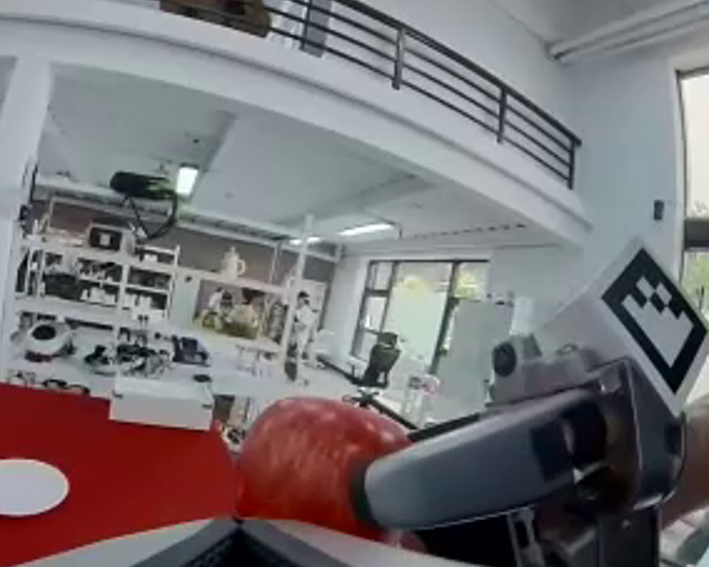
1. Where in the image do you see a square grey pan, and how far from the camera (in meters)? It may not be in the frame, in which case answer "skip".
skip
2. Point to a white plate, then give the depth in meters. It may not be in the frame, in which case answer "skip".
18,485, 0.36 m
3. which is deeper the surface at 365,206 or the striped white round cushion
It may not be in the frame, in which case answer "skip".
skip
